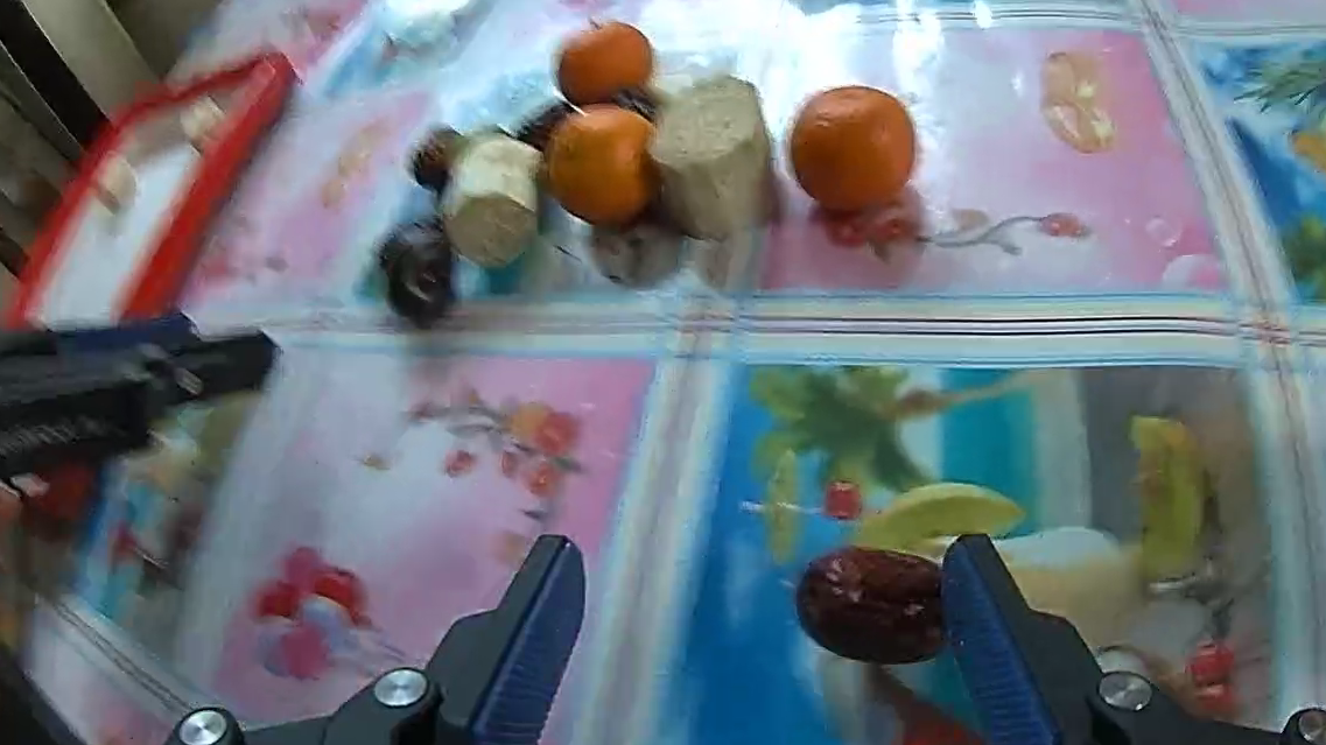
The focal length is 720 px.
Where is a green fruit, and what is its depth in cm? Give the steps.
Pixel: (945, 508)
Opposite edges: (856, 529), (1012, 501)
Span in pixels = sqrt((1012 - 856)^2 + (529 - 501)^2) = 158 px
True span ≈ 3.4 cm
Distance from the camera = focal length * true span / span in pixels = 720 * 3.4 / 158 = 15.5 cm
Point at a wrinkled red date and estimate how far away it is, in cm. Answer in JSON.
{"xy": [868, 603], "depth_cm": 12.1}
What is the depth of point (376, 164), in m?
0.27
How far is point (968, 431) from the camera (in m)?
0.15
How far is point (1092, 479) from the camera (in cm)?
14.1
